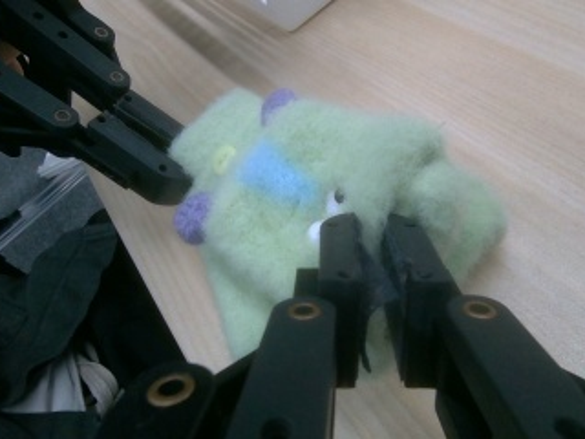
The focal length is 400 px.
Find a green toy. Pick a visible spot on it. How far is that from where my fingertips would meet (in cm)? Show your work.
Where the fingertips would meet: pixel (361, 250), depth ≈ 11.2 cm
Green toy: pixel (295, 160), depth ≈ 11.1 cm
Ahead = object depth - fingertip depth = 11.1 - 11.2 = -0.1 cm
Right of the fingertips ≈ -1.8 cm
Down from the fingertips ≈ -2.5 cm
Straight-line distance = √(ahead² + right² + down²) = √((-0.1)² + (-1.8)² + (-2.5)²) = 3.1 cm
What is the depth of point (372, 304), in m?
0.085
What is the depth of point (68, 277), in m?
0.290
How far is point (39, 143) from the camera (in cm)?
13.7
